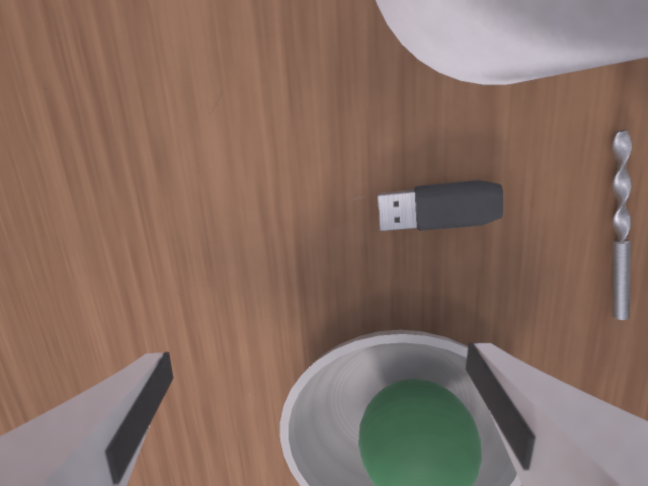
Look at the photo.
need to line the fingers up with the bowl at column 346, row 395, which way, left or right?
Right.
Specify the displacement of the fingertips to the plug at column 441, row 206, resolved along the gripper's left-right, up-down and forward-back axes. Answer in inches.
1.5in to the right / 1.1in up / 1.5in forward.
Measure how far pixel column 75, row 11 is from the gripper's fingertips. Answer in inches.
~5.2in.
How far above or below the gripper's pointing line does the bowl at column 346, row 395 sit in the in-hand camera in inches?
2.0in down.
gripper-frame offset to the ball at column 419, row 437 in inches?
1.1in to the right / 1.4in down / 0.4in forward.
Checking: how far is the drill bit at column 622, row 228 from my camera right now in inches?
~5.0in.
